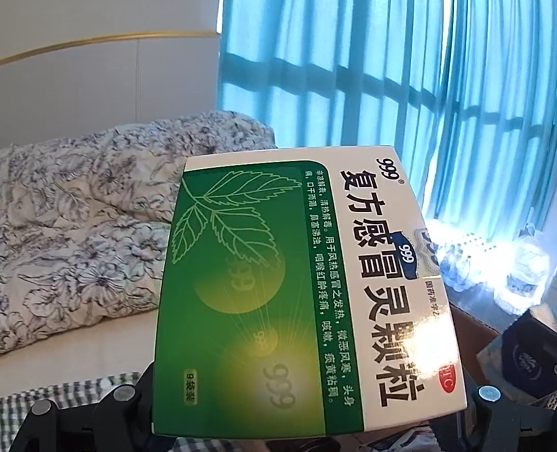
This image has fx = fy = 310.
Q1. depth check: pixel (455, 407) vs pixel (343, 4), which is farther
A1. Pixel (343, 4).

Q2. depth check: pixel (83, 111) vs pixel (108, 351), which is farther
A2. Pixel (83, 111).

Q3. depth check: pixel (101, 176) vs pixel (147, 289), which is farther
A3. Pixel (101, 176).

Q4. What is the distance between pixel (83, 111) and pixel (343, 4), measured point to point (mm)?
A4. About 1330 mm, straight-line.

